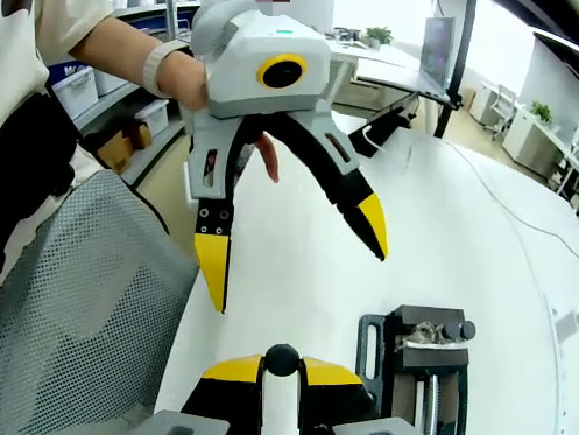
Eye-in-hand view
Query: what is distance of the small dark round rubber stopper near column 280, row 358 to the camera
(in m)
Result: 0.108 m
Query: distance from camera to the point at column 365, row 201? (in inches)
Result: 6.9 in
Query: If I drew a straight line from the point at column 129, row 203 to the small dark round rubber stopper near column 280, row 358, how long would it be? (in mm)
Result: 195 mm
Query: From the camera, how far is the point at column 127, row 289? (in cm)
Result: 20.3 cm
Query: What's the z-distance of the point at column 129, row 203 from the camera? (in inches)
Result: 7.9 in
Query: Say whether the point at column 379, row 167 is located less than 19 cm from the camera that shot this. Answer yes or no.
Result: No
